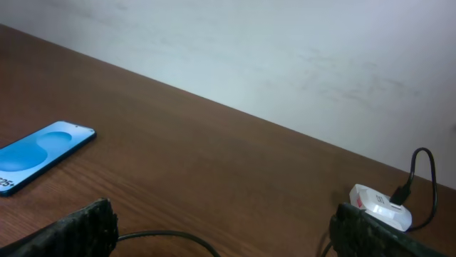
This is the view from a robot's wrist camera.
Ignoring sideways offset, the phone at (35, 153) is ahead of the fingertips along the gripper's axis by 21 cm.
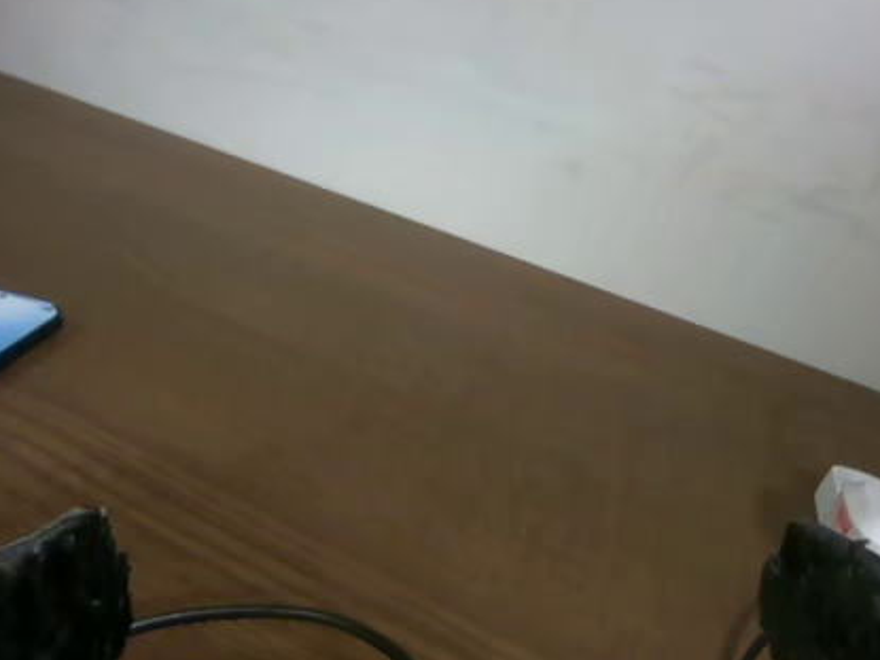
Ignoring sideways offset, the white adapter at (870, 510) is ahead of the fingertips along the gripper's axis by 19 cm.
